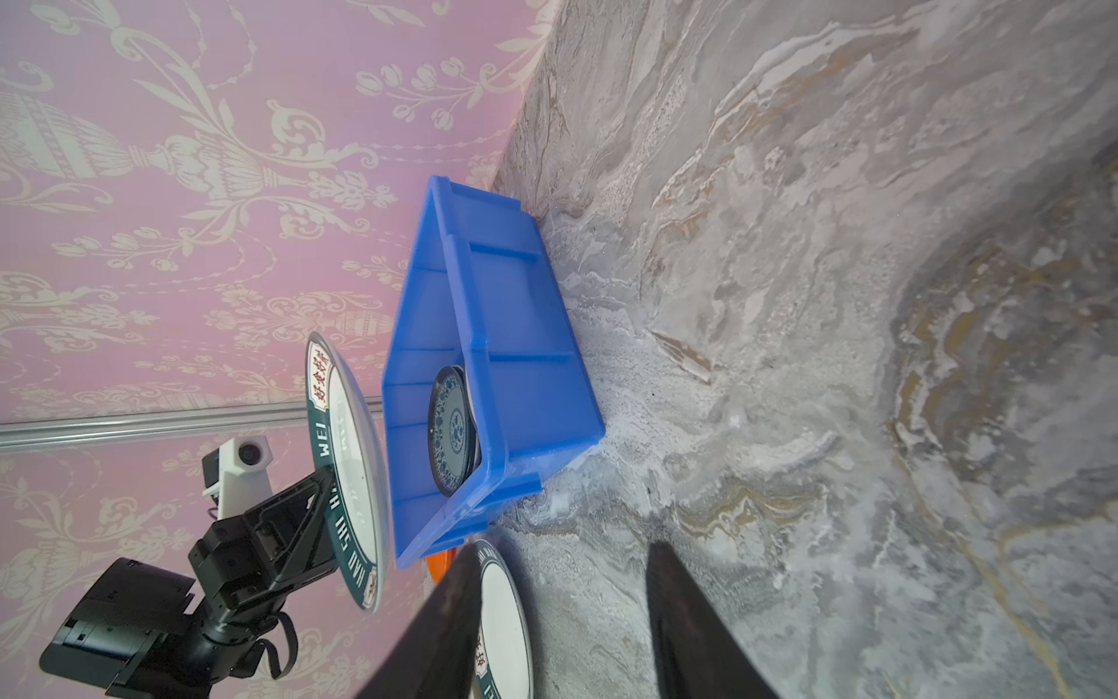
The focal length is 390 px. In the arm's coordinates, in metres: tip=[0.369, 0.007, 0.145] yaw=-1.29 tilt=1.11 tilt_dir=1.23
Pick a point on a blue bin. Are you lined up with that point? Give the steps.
Blue bin: at (483, 314)
Going straight down, the gripper lands at: (829, 482)
Offset right in the image: about -0.181 m
Offset up in the image: about 0.082 m
Image right, in the arm's axes = (cos(yaw), sin(yaw)) = (cos(-1.29), sin(-1.29)) = (0.277, -0.961)
Image up, in the arm's axes = (-sin(yaw), cos(yaw)) = (0.961, 0.277)
Move = offset right * image right + offset up * image up = -0.181 * (0.277, -0.961) + 0.082 * (0.961, 0.277) = (0.029, 0.197) m
Goal = tip + move = (0.369, 0.007) + (0.029, 0.197) = (0.398, 0.204) m
Length of the move = sqrt(0.029^2 + 0.197^2) = 0.199 m
Lined up (within 0.02 m)? 0.199 >= 0.02, so no
